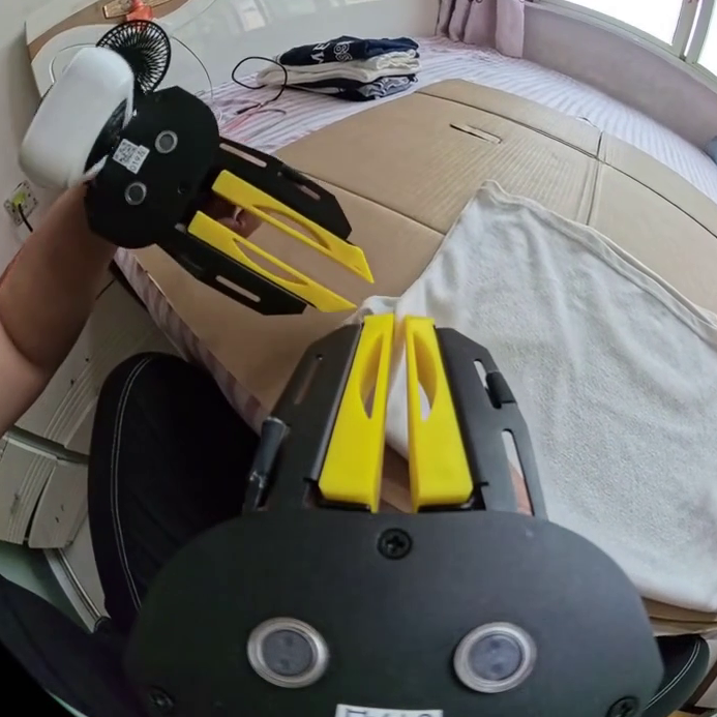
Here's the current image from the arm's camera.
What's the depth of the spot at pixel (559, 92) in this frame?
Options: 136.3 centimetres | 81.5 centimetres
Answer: 81.5 centimetres
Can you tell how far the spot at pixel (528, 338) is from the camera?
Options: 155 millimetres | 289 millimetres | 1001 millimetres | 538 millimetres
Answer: 289 millimetres
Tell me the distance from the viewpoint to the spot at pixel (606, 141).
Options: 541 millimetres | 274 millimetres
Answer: 541 millimetres
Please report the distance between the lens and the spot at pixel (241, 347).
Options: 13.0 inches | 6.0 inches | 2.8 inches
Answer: 13.0 inches
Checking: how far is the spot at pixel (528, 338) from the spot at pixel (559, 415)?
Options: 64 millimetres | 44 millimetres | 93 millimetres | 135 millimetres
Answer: 93 millimetres
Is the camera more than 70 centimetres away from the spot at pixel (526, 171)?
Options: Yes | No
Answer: No
